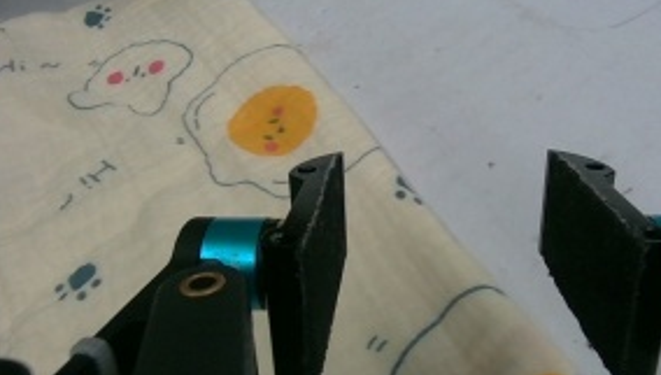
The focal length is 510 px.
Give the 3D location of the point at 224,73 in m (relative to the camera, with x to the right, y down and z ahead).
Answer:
(-0.047, -0.052, 0.235)

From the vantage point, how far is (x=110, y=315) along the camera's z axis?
17.9 centimetres

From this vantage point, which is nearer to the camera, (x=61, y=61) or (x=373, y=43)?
(x=373, y=43)

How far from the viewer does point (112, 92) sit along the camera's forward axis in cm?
25.2

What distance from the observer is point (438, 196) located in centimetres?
17.0

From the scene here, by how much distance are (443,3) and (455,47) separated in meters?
0.032

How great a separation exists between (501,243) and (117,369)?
4.60 inches

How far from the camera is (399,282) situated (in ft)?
0.509

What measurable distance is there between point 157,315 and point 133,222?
146 millimetres

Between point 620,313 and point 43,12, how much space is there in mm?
317

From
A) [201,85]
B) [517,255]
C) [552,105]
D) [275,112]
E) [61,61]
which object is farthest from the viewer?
[61,61]

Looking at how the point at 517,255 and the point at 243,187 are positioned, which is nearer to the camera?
the point at 517,255

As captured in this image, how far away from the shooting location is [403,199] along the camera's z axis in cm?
16.6

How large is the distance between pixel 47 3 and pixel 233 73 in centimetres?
16.6

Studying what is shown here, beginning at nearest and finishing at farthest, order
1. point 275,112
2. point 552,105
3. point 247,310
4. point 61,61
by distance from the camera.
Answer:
point 247,310 → point 552,105 → point 275,112 → point 61,61

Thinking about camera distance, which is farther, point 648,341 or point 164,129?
point 164,129

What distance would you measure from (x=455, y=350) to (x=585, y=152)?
0.266 ft

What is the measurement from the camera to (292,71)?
21.9 centimetres

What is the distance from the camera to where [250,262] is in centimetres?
7.7

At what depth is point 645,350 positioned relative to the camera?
0.229ft

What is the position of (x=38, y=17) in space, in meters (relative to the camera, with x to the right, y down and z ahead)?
(-0.155, -0.092, 0.289)

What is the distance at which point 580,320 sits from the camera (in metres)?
0.085

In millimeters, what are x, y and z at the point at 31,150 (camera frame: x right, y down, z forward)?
(-132, -17, 242)
